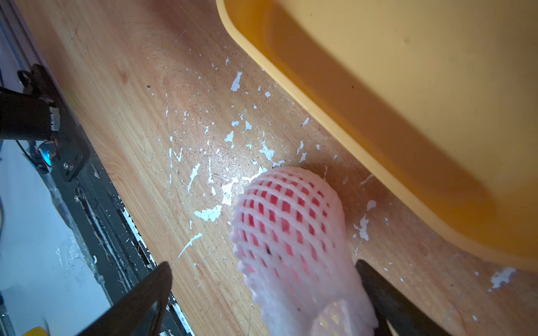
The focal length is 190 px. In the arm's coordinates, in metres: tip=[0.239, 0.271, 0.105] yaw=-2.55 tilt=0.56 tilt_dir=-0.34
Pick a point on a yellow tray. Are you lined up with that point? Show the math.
Yellow tray: at (415, 77)
Where the gripper would land: (297, 218)
Error right in the image ~ 0.089 m
Error up in the image ~ 0.110 m
Image right, in the arm's axes = (cos(yaw), sin(yaw)) = (cos(-2.55), sin(-2.55)) = (-0.830, -0.558)
Image up, in the arm's axes = (-sin(yaw), cos(yaw)) = (0.558, -0.830)
Move = error right * image right + error up * image up = 0.089 * (-0.830, -0.558) + 0.110 * (0.558, -0.830) = (-0.012, -0.141) m
Target = tip + move = (0.239, 0.271) + (-0.012, -0.141) = (0.227, 0.130) m
Distance to move = sqrt((-0.012)**2 + (-0.141)**2) = 0.142 m
Lined up (within 0.02 m)? 0.142 >= 0.02, so no
